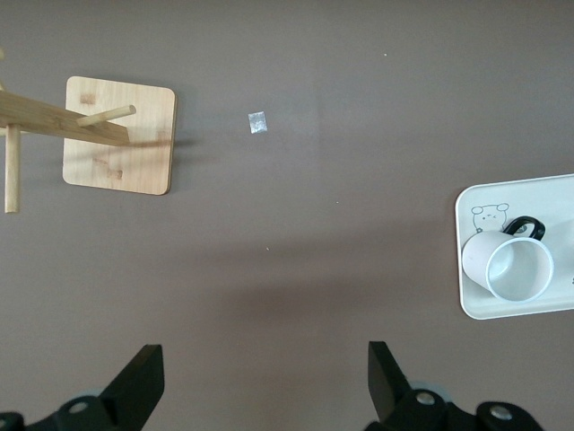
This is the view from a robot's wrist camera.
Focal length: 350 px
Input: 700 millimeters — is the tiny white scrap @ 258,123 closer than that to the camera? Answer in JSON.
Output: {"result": true}
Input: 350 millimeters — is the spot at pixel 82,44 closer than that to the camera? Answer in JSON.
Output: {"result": false}
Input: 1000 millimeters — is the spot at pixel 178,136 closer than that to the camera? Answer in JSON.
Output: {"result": true}
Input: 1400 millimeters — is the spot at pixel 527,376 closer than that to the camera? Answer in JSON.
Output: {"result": true}
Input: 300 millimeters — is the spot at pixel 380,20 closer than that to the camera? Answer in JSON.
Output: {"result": false}
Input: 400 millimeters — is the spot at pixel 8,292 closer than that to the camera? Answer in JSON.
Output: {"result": false}
